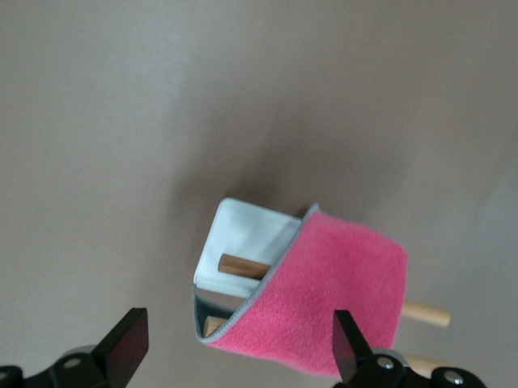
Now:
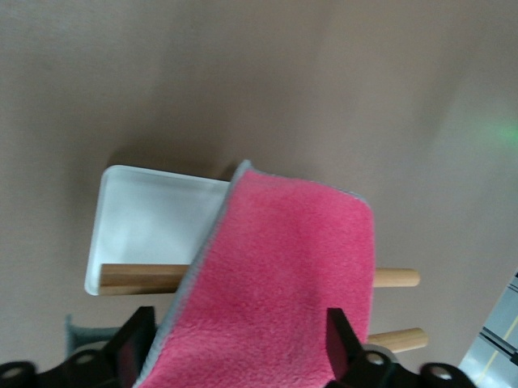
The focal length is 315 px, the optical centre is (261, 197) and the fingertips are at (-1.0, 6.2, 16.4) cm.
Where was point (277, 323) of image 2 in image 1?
[324, 312]
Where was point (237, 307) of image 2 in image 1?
[299, 294]
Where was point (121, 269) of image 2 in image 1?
[233, 258]
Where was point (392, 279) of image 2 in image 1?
[423, 312]
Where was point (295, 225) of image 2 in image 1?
[345, 252]
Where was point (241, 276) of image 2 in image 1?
[304, 276]
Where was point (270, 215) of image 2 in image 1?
[328, 242]
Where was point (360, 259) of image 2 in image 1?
[392, 286]
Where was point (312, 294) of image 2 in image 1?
[352, 303]
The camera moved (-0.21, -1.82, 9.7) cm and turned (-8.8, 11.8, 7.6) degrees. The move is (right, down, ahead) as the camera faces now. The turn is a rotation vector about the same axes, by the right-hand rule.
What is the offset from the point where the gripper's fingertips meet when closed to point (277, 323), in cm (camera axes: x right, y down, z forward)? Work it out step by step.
In image 1: (324, 312)
Lens distortion: small
Corrected for the turn = (324, 312) rotated by (8.8, -11.8, -7.6) degrees = (268, 253)
Shift in y = 253 - 323 = -70 px
Pixels from centre = 253 - 197 = 56 px
Depth = (focal length · move down - pixels from centre · move ahead) / shift = (315 · (-1.82) - 56 · 9.7) / (-70) = (-573.3 - 543.2) / (-70) = -1116.5 / (-70) = 15.9 cm
Right of the camera = (x - centre x) · depth / focal length = (277 - 261) · 15.9 / 315 = 0.8 cm
Down from the camera = (y - centre y) · depth / focal length = (323 - 197) · 15.9 / 315 = 6.4 cm
Offset = (right, down, depth) - fingertips = (0.8, 6.4, 15.9) - (-1.0, 6.2, 16.4) = (1.8, 0.2, -0.5) cm
Between the fingers? yes
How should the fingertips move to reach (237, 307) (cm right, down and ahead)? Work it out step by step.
In image 1: (299, 294)
Lens distortion: small
Corrected for the turn = (299, 294) rotated by (8.8, -11.8, -7.6) degrees = (243, 241)
Shift in y = 241 - 307 = -66 px
Pixels from centre = 241 - 197 = 44 px
Depth = (focal length · move down - pixels from centre · move ahead) / shift = (315 · (-1.82) - 44 · 9.7) / (-66) = (-573.3 - 426.8) / (-66) = -1000.1 / (-66) = 15.2 cm
Right of the camera = (x - centre x) · depth / focal length = (237 - 261) · 15.2 / 315 = -1.2 cm
Down from the camera = (y - centre y) · depth / focal length = (307 - 197) · 15.2 / 315 = 5.3 cm
Offset = (right, down, depth) - fingertips = (-1.2, 5.3, 15.2) - (-1.0, 6.2, 16.4) = (-0.2, -0.9, -1.2) cm
Between the fingers? yes
